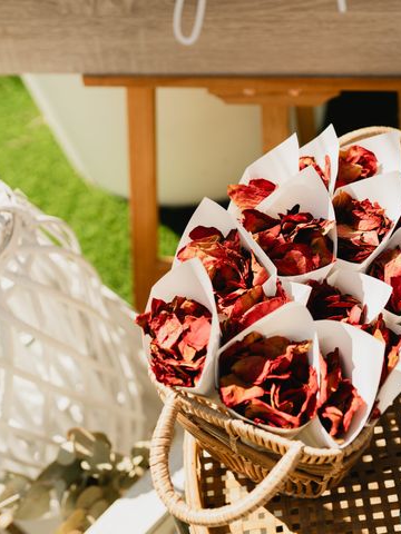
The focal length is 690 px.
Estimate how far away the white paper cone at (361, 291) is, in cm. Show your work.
Endpoints: (339, 268), (382, 313)
Actual size ≈ 6.8 cm
Size in the image = √((382 − 339)² + (313 − 268)²) = 62 px
Depth = focal length × actual size / size in the image = 690 × 6.8 / 62 = 75.7 cm
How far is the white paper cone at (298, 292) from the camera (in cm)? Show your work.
Endpoints: (282, 284), (310, 293)
Actual size ≈ 3.1 cm
Size in the image = √((310 − 282)² + (293 − 284)²) = 29 px
Depth = focal length × actual size / size in the image = 690 × 3.1 / 29 = 73.8 cm
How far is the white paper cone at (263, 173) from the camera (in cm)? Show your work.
Endpoints: (229, 205), (299, 147)
Actual size ≈ 11.2 cm
Size in the image = √((299 − 229)² + (205 − 147)²) = 91 px
Depth = focal length × actual size / size in the image = 690 × 11.2 / 91 = 84.9 cm
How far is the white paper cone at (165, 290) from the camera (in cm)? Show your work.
Endpoints: (163, 275), (213, 390)
Actual size ≈ 12.9 cm
Size in the image = √((213 − 163)² + (390 − 275)²) = 125 px
Depth = focal length × actual size / size in the image = 690 × 12.9 / 125 = 71.2 cm
